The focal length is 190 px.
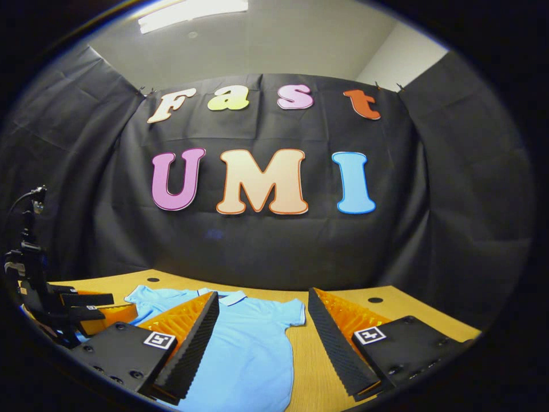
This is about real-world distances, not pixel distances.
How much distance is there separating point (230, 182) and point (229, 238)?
25.3 centimetres

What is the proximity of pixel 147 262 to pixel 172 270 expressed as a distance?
157 millimetres

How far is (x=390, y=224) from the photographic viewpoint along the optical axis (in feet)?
2.071

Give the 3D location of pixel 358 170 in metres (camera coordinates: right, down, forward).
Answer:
(0.347, -0.164, 0.683)

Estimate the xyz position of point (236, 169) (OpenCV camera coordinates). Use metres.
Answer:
(-0.155, -0.170, 0.727)

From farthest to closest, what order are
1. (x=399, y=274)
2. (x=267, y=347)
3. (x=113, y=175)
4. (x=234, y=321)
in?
(x=113, y=175), (x=399, y=274), (x=234, y=321), (x=267, y=347)

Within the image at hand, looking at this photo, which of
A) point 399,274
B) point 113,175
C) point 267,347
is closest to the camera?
point 267,347

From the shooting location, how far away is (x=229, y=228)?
27.12 inches

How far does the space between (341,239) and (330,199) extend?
173mm

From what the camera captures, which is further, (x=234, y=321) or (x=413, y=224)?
(x=413, y=224)

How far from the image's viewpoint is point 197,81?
87.8cm

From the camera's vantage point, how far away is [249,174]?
72.0 cm

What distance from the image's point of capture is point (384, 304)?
0.411 m

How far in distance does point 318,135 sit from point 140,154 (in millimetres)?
894

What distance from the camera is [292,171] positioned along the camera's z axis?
0.713 metres

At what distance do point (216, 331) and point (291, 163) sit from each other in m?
0.688

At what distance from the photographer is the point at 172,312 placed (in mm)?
89

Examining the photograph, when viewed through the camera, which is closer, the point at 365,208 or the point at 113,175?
the point at 365,208

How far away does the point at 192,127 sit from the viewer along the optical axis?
2.540 feet

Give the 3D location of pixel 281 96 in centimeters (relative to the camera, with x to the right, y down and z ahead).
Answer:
(5.0, -67.3, 83.2)

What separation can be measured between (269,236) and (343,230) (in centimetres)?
28.1

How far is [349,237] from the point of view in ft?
2.096

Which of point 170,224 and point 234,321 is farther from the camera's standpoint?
point 170,224
